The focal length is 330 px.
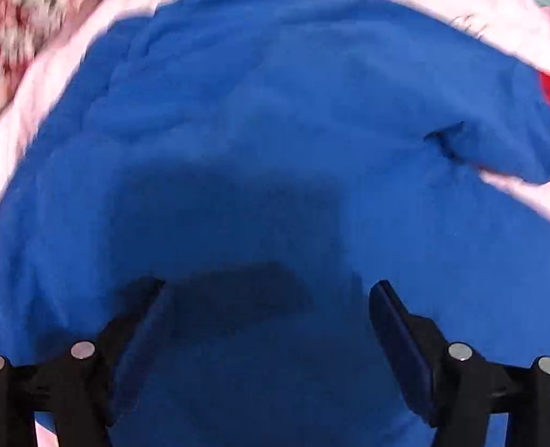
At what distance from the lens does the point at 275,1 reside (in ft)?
0.563

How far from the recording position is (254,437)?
0.351 feet

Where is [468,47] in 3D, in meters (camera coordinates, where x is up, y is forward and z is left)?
(0.154, 0.230, -0.176)

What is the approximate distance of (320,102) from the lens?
15.4 cm

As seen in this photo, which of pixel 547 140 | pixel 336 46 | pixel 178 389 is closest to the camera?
pixel 178 389

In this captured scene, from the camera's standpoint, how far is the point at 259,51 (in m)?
0.157

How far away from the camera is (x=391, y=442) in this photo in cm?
11.0

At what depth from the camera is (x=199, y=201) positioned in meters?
0.129

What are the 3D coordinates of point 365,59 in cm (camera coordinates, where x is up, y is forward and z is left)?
(9.0, 16.4, -5.1)

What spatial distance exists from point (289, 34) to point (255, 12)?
2.6 centimetres

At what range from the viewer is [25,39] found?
0.145 m

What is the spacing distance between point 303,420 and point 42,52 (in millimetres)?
270

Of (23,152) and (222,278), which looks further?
(23,152)

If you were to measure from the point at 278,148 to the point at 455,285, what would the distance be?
111 millimetres

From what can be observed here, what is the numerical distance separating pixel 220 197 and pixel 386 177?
0.271 feet

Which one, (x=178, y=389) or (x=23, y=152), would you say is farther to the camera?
(x=23, y=152)

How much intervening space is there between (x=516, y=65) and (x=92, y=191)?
15.06 inches

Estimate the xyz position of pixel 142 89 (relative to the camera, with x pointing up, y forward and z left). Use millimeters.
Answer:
(62, 137, 62)

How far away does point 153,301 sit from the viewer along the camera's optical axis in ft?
0.309

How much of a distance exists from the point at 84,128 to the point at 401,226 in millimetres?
158

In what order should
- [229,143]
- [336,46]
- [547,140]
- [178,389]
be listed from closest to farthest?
1. [178,389]
2. [229,143]
3. [336,46]
4. [547,140]

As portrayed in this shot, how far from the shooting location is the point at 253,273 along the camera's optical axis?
0.419 feet

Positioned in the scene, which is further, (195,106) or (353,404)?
(195,106)
